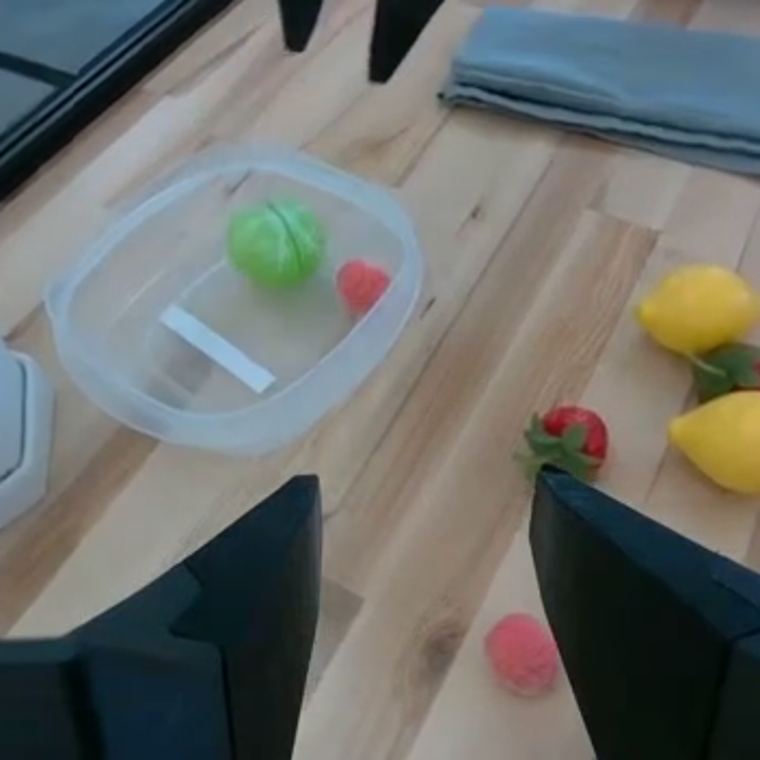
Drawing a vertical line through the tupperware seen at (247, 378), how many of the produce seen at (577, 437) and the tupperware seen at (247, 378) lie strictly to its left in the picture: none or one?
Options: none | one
none
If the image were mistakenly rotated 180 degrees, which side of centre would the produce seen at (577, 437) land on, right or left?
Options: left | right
left
